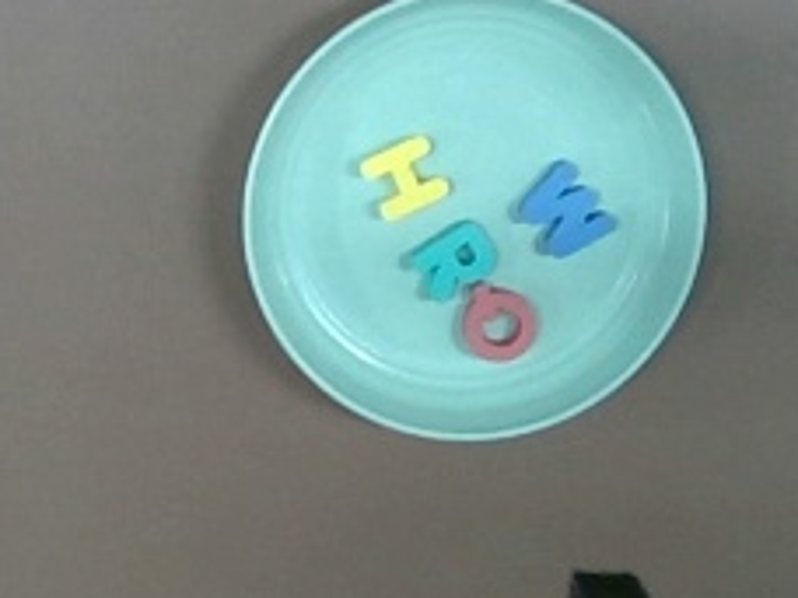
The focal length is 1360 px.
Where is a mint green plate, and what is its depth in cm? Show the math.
Position in the image: (505, 75)
Endpoints: (246, 213), (705, 213)
Apparent size = 705 − 246 = 459 px
Actual size ≈ 19.8 cm
Distance = focal length × actual size ÷ apparent size = 1360 × 19.8 ÷ 459 = 58.7 cm
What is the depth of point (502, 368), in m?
0.61
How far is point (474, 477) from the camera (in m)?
0.63
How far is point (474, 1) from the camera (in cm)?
57.9
